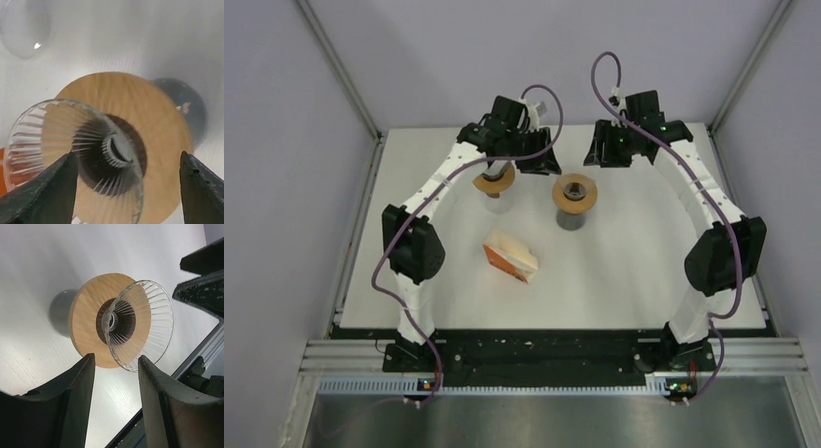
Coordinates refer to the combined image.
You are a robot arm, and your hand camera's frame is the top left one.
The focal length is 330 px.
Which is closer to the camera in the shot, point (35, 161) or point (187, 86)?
point (35, 161)

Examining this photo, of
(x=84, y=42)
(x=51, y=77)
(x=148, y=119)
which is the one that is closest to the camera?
(x=148, y=119)

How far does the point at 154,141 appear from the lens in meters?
0.218

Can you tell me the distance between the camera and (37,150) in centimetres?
24.8

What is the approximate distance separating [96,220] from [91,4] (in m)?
0.247

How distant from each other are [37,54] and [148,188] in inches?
10.55

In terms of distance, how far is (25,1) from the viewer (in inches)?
16.67

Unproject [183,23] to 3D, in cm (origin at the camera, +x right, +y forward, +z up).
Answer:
(7.4, 33.5, 9.2)

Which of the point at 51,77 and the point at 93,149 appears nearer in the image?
the point at 93,149

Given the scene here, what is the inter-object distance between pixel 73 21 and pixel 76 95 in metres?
0.182

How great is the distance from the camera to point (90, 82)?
0.236m

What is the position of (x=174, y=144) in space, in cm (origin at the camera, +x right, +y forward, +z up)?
(4.1, 21.4, -2.1)

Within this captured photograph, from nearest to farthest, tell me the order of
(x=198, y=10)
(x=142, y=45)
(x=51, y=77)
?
(x=198, y=10)
(x=142, y=45)
(x=51, y=77)

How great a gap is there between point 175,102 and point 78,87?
0.145 metres

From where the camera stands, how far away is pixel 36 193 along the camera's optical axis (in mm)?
96

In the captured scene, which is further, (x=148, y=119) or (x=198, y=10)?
(x=198, y=10)

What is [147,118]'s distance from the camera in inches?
8.61

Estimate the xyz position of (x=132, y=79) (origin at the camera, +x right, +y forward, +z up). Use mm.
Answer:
(14, 220, 22)

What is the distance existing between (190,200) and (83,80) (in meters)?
0.141

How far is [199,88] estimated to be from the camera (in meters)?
0.339

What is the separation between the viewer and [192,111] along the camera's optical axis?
346 mm

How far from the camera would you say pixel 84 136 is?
252 mm

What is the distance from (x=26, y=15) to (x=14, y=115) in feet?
0.440
